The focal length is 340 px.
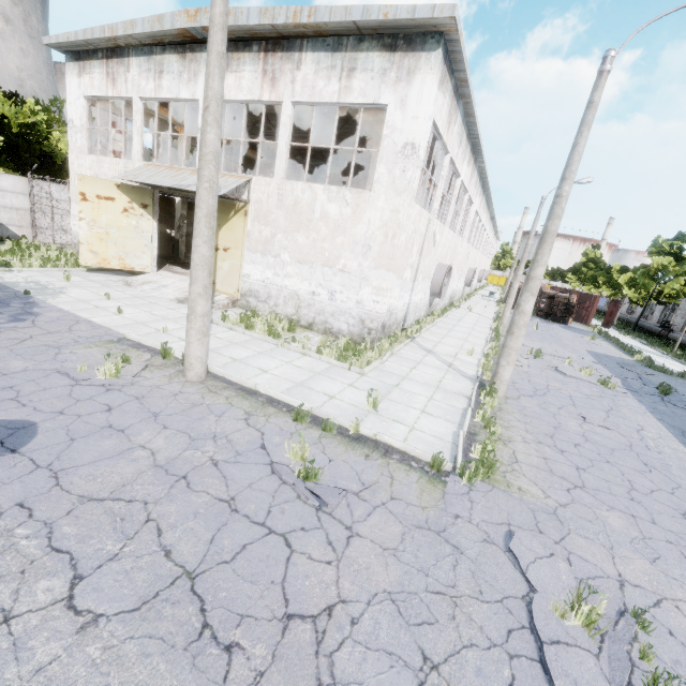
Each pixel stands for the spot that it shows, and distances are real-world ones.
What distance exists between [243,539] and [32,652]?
74.6 inches

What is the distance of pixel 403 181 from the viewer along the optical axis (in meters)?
11.2

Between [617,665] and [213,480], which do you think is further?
[213,480]

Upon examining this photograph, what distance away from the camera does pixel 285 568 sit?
12.7 ft

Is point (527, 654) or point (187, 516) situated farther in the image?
point (187, 516)

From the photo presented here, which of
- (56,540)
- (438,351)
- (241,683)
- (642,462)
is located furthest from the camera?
(438,351)

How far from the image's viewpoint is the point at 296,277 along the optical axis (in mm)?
13570

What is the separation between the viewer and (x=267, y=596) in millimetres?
3551

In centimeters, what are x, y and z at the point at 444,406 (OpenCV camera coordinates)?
(266, 167, 900)

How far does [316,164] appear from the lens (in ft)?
106

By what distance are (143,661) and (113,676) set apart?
0.21m

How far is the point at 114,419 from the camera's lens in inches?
232

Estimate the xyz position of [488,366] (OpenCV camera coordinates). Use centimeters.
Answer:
(533, 85, 1259)

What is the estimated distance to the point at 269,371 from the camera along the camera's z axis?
910 centimetres

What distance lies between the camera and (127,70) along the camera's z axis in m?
15.3

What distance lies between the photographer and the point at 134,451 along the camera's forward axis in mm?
5234

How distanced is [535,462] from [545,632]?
398 centimetres

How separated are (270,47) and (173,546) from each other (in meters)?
15.4

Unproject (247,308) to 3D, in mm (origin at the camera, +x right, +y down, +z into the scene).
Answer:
(-4167, -1513, 14898)

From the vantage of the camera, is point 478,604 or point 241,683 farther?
point 478,604

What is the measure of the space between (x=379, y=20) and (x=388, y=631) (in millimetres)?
14126

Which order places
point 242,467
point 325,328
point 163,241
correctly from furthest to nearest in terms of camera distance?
point 163,241, point 325,328, point 242,467

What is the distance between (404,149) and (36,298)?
1296cm
